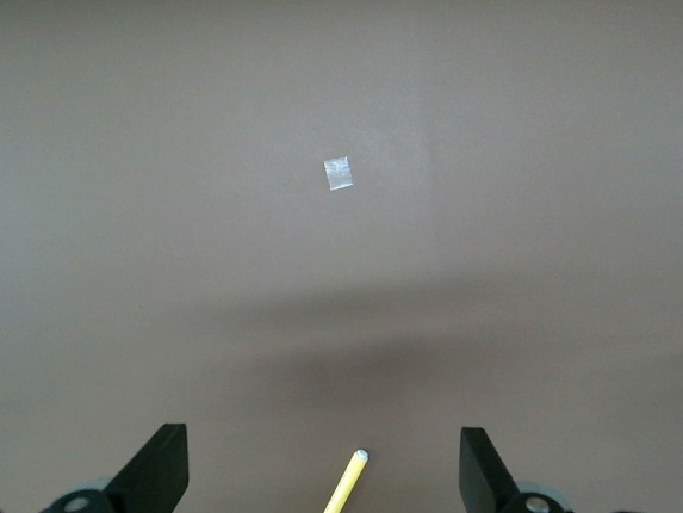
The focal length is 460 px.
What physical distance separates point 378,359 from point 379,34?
330 mm

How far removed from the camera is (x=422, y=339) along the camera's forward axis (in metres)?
0.483

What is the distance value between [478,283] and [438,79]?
21.0 centimetres

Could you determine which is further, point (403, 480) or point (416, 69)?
point (403, 480)

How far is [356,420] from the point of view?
19.49 inches

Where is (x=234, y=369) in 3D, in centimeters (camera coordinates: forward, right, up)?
(49.6, -11.5, -12.1)

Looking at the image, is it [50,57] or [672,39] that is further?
[50,57]

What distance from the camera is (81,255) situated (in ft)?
1.615

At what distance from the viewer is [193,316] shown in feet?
1.616

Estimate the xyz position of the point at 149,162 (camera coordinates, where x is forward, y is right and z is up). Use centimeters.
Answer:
(47.9, -19.7, 9.6)

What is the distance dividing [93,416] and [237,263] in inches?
9.35

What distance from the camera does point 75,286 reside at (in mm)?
496

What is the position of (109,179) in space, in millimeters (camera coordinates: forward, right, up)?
(483, -240, 79)

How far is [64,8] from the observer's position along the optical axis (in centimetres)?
46.8

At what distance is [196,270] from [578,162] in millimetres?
408

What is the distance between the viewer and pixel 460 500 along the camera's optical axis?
1.635 ft

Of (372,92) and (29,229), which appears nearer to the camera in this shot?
(372,92)

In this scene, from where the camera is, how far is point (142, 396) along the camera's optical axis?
50.4cm

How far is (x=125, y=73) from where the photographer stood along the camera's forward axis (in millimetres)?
471

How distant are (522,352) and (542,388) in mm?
46

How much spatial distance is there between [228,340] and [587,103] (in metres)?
0.440
